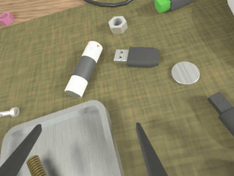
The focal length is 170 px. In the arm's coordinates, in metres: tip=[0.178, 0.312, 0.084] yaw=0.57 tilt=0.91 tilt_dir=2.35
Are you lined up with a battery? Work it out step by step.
Battery: at (84, 70)
Where the gripper would land if it went straight down: (98, 133)
Gap right in the picture ≈ -0.010 m
Gap up in the picture ≈ 0.048 m
Picture right, in the arm's axes = (cos(yaw), sin(yaw)) = (cos(0.57), sin(0.57)) = (0.842, 0.540)
Picture up, in the arm's axes = (-sin(yaw), cos(yaw)) = (-0.540, 0.842)
Move = gap right × picture right + gap up × picture up = -0.010 × (0.842, 0.540) + 0.048 × (-0.540, 0.842) = (-0.034, 0.035) m
Target = tip + move = (0.178, 0.312) + (-0.034, 0.035) = (0.144, 0.347) m
Distance to move = √((-0.034)² + 0.035²) = 0.049 m
Lined up (within 0.02 m)? 0.049 ≥ 0.02, so no
